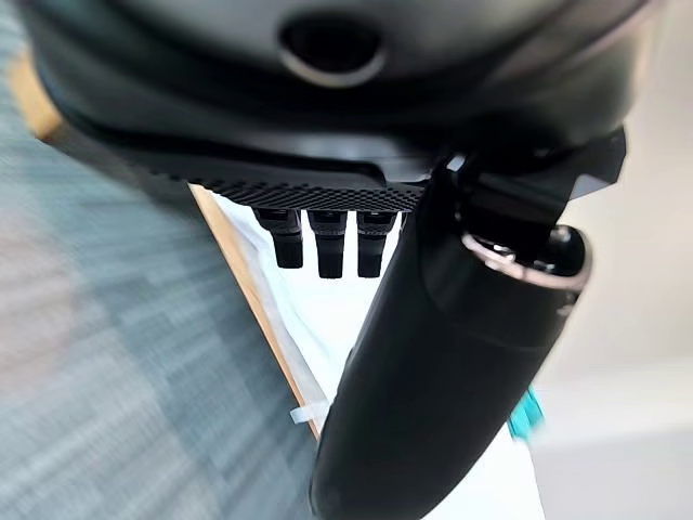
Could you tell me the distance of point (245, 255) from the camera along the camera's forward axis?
2.212ft

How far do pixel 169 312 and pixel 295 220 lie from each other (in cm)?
79.7

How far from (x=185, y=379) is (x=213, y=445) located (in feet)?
0.56

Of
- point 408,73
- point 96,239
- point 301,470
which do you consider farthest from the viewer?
point 301,470

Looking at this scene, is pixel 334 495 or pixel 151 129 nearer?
pixel 151 129

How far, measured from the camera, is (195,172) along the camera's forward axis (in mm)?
67

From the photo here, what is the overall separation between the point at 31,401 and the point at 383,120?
0.76 metres

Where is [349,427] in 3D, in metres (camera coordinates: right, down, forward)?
(-0.003, 0.038, 0.082)

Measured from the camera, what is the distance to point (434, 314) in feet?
0.21

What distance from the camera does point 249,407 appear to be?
2.983 ft

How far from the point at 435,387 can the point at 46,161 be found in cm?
93.7

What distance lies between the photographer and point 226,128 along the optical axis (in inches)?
2.25

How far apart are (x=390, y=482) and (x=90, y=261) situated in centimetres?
83.6

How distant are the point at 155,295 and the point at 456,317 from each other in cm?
87.9

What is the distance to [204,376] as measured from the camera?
818mm

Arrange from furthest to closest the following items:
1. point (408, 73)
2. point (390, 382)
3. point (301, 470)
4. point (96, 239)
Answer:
point (301, 470)
point (96, 239)
point (390, 382)
point (408, 73)

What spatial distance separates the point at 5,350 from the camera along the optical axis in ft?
1.72

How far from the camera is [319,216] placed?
135 mm

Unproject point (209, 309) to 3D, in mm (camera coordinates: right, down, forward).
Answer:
(-417, 99, 896)

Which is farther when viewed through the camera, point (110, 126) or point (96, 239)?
point (96, 239)

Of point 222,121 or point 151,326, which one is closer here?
point 222,121

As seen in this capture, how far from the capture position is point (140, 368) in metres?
0.70

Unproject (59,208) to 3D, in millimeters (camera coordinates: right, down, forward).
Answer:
(-621, -132, 669)
